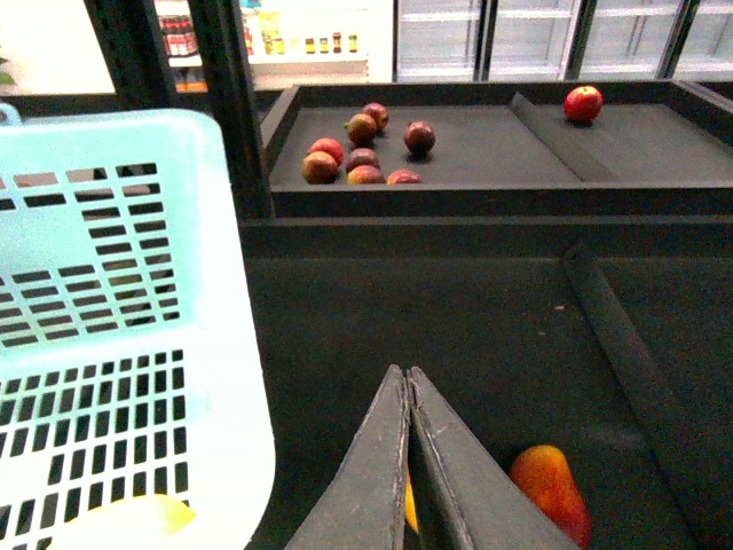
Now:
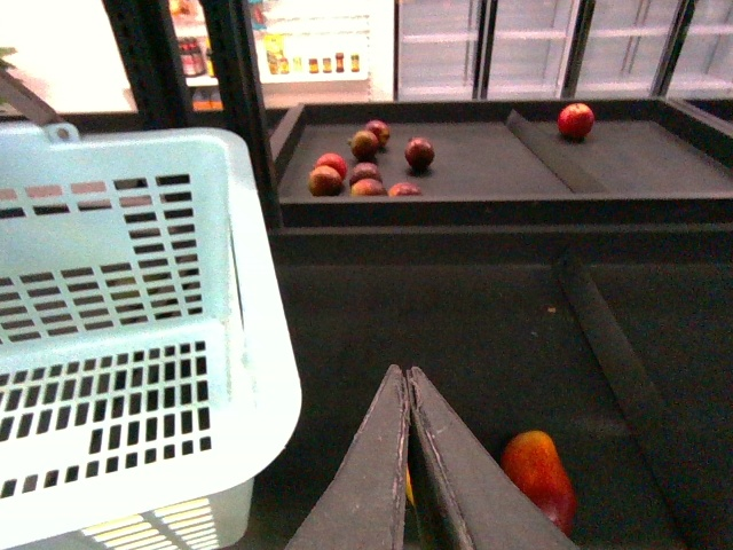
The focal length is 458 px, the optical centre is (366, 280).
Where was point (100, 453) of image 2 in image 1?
[60, 483]
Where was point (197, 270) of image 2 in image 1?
[171, 272]
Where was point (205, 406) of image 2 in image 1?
[182, 425]
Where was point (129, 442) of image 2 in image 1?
[95, 470]
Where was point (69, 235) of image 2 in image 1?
[17, 234]
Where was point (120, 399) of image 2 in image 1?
[86, 418]
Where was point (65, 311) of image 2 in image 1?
[22, 319]
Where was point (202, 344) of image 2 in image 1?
[179, 353]
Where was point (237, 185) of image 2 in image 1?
[211, 174]
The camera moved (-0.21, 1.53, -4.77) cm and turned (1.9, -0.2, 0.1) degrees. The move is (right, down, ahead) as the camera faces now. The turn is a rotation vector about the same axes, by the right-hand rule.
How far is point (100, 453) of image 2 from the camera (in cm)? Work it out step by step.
Same point in image 1: (60, 483)
Lens distortion: small
With the camera's turn undone = (60, 483) rotated by (-1.9, 0.2, -0.1) degrees = (58, 501)
Disparity in y = 501 - 453 = 48 px
Pixels from centre = 501 - 280 = 221 px
Depth = (focal length * move down - pixels from centre * move ahead) / disparity = (458 * 1.53 - 221 * (-4.77)) / 48 = (700.74 - (-1054.17)) / 48 = 1754.91 / 48 = 36.6 cm
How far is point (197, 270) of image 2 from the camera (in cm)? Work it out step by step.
Same point in image 1: (171, 272)
Lens distortion: small
With the camera's turn undone = (171, 272) rotated by (-1.9, 0.2, -0.1) degrees = (173, 288)
Disparity in x = 173 - 197 = -24 px
Pixels from centre = 173 - 366 = -193 px
Depth = (focal length * move right - pixels from centre * move ahead) / disparity = (458 * (-0.21) - (-193) * (-4.77)) / (-24) = (-96.18 - 920.61) / (-24) = -1016.79 / (-24) = 42.4 cm
